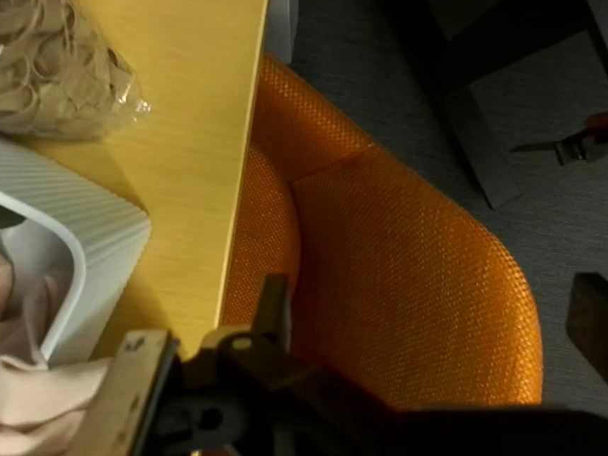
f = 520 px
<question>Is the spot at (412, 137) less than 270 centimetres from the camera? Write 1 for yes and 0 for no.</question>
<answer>1</answer>
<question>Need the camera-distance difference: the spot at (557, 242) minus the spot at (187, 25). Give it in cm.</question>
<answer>81.1 centimetres</answer>
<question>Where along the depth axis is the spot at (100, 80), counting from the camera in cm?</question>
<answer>34.8 centimetres</answer>
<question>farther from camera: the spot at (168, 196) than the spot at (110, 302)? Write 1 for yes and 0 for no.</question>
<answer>1</answer>
